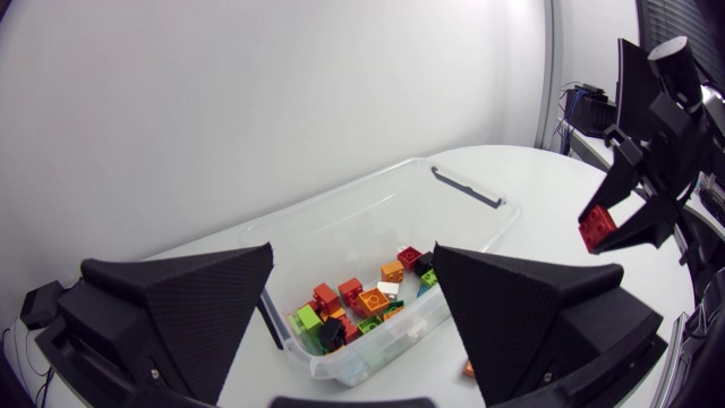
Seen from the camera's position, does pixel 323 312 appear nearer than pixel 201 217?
Yes

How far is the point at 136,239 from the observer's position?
0.448 meters

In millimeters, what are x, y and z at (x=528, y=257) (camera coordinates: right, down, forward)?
(331, 137, 385)

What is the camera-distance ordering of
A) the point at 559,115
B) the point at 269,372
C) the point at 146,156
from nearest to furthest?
the point at 269,372, the point at 146,156, the point at 559,115

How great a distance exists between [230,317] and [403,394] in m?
0.289

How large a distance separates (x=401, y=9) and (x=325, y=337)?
71.2cm

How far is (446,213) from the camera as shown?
361 millimetres

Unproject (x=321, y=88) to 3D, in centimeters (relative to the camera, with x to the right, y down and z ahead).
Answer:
(-6.9, -21.6, 54.9)

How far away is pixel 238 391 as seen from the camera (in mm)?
235

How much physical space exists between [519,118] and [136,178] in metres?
1.473

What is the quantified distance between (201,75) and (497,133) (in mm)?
1098

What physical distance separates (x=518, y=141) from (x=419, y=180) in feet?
3.553

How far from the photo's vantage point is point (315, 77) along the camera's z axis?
0.531 m

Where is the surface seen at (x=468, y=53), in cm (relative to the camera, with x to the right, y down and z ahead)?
(39.1, -43.9, 71.8)

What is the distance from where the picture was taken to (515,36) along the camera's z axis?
81.0 centimetres

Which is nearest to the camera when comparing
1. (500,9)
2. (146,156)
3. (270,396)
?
(270,396)

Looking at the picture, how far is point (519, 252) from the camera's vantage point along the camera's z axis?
0.403 metres

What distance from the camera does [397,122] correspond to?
0.692m

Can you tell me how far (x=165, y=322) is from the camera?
0.040 meters

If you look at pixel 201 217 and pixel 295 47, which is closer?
pixel 295 47

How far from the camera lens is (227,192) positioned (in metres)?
0.536

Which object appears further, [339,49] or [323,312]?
[339,49]

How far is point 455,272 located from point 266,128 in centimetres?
51.9
